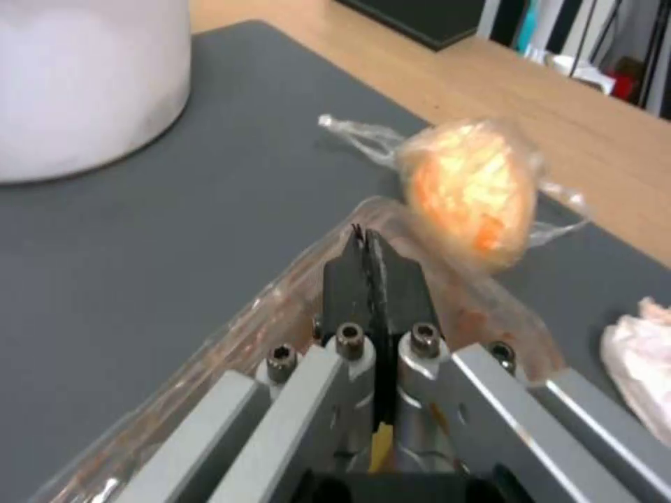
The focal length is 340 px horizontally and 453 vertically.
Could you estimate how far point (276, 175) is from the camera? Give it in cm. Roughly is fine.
26

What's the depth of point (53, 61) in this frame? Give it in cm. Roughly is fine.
18

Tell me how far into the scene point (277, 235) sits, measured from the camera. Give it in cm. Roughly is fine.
22

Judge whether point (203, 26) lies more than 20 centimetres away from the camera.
Yes.

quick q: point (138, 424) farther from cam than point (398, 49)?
No.

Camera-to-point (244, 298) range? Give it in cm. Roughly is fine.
19

